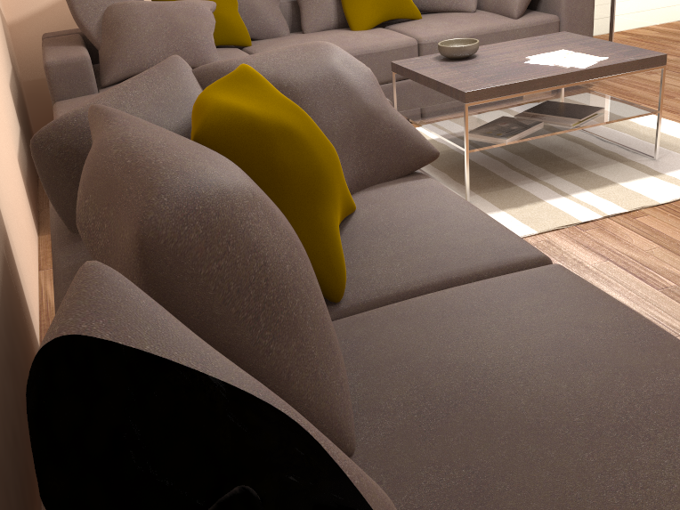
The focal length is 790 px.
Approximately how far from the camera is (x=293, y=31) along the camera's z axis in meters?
5.68

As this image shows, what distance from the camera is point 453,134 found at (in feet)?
13.2

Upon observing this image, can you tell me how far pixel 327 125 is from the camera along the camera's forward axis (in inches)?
99.7

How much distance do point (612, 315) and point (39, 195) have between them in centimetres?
370

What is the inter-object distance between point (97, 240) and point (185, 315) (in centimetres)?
23

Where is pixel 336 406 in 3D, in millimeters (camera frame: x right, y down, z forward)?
(-6, 274, 1437)

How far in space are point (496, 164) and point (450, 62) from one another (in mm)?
604

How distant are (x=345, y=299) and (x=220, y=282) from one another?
0.75 metres

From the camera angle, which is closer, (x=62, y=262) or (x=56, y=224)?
(x=62, y=262)

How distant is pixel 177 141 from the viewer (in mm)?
1538

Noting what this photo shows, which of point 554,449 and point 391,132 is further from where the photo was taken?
point 391,132

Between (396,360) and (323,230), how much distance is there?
0.44 meters

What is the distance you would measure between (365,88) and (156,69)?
0.74m

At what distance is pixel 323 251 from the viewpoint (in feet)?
6.43

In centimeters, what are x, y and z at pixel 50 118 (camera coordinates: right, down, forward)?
(-215, -101, 577)

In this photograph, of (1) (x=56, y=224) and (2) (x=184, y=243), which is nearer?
(2) (x=184, y=243)

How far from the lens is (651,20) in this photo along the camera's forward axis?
7550 mm

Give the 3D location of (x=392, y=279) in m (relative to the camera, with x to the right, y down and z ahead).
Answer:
(0.14, 0.06, 2.04)

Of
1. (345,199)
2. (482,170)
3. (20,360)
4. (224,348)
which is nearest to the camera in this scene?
(224,348)

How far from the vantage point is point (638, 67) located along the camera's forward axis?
12.9ft

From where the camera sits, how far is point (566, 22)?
529 cm

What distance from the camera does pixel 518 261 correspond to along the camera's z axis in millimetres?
2094

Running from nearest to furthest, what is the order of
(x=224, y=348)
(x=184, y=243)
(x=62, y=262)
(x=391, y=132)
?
(x=184, y=243)
(x=224, y=348)
(x=62, y=262)
(x=391, y=132)
